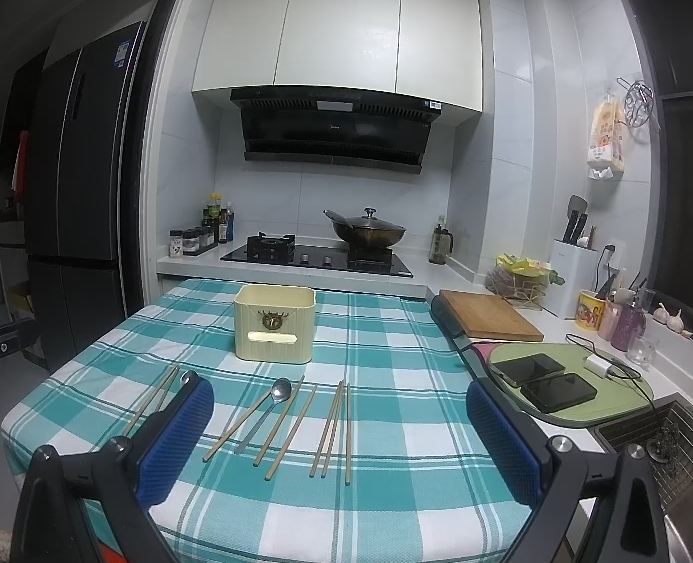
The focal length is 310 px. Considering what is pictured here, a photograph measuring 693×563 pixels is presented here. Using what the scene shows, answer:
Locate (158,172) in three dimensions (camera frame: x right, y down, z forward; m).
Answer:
(-0.706, -0.415, 0.949)

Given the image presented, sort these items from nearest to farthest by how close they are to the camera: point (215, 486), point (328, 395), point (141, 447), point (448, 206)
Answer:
1. point (141, 447)
2. point (215, 486)
3. point (328, 395)
4. point (448, 206)

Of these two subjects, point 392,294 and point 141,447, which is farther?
point 392,294

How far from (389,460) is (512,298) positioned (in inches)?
31.89

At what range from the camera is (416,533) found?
252 mm

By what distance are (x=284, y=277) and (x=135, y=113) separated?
33.79 inches

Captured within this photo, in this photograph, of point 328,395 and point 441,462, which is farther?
point 328,395

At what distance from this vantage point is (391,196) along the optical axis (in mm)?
1534

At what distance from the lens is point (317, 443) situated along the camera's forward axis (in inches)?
15.57

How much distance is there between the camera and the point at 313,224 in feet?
5.173

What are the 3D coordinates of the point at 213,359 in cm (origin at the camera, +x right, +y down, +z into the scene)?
(-26.9, 15.8, 57.0)

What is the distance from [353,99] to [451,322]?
923mm

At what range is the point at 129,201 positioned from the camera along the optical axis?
0.887m

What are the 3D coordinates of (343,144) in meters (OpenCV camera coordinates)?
(-0.010, -0.637, 1.334)

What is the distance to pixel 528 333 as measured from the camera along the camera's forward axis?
0.650 metres

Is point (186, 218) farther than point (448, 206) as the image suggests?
No

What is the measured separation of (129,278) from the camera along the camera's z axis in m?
0.970

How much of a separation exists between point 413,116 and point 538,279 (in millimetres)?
845

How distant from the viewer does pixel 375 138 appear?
130.3 cm

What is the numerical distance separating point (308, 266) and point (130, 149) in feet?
2.707

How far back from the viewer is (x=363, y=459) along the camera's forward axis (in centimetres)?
37.2

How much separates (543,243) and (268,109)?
1272 millimetres

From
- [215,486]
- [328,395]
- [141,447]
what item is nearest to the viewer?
[141,447]
